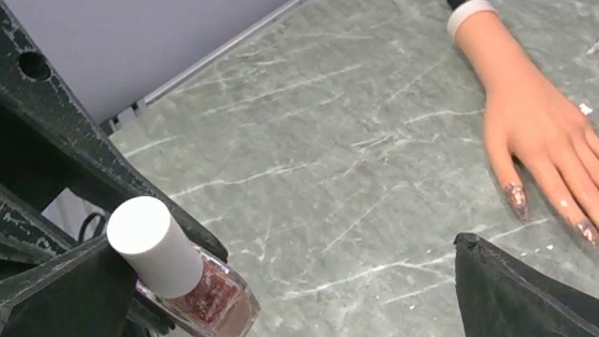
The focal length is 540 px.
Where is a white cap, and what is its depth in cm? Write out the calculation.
Position in the image: (149, 241)
Edges: (133, 267), (179, 227)
Span in pixels = √((179 - 133)² + (267 - 227)²) = 61 px
Physical span ≈ 1.5 cm
Depth = focal length · physical span / span in pixels = 540 · 1.5 / 61 = 13.3 cm
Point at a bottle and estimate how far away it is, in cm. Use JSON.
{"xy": [194, 287], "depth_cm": 15.2}
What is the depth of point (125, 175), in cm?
16.2
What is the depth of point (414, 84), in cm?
54.6
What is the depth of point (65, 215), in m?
0.562
